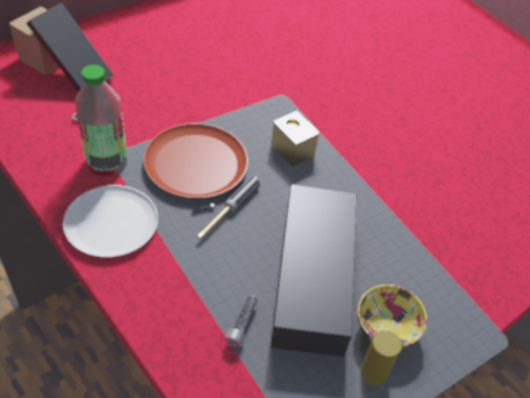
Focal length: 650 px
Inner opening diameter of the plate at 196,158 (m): 0.164 metres
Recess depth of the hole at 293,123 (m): 0.009 metres
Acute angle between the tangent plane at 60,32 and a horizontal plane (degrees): 41 degrees
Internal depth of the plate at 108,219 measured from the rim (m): 0.009 metres
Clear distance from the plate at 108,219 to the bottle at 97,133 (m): 0.029 metres
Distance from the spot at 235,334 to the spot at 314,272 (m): 0.137 metres
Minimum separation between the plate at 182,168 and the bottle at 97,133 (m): 0.027 metres
